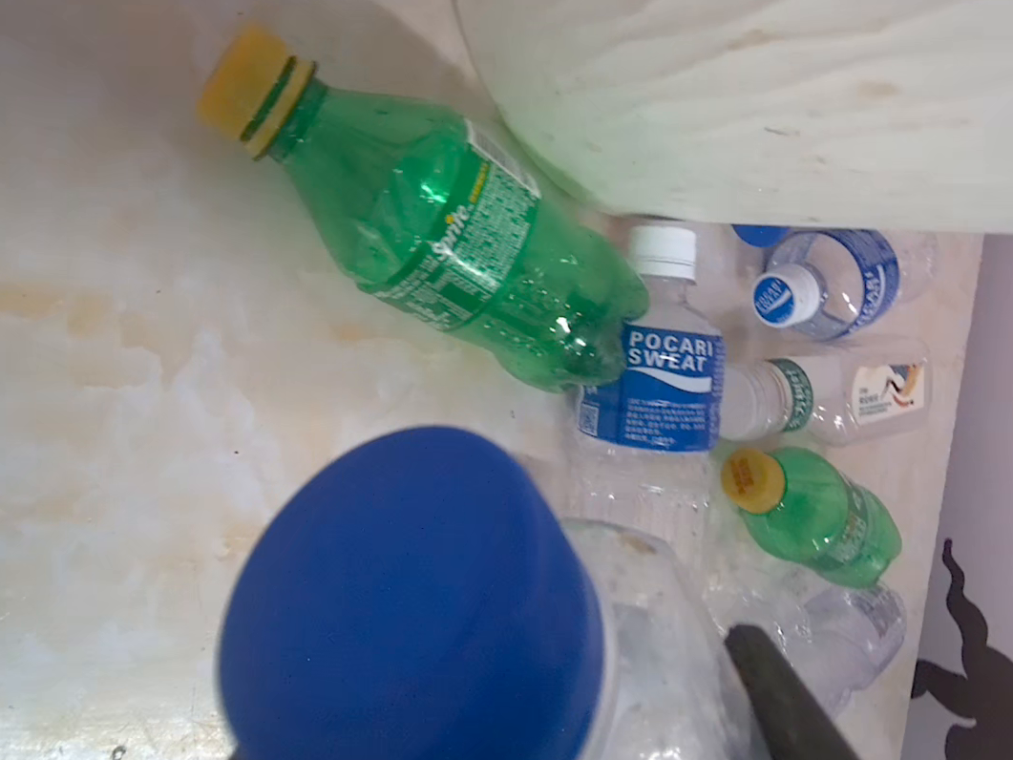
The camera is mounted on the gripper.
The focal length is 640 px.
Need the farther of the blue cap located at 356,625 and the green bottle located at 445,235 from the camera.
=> I think the green bottle.
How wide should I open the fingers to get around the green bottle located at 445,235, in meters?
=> 0.058 m
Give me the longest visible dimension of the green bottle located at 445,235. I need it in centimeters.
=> Best guess, 14.9 cm.
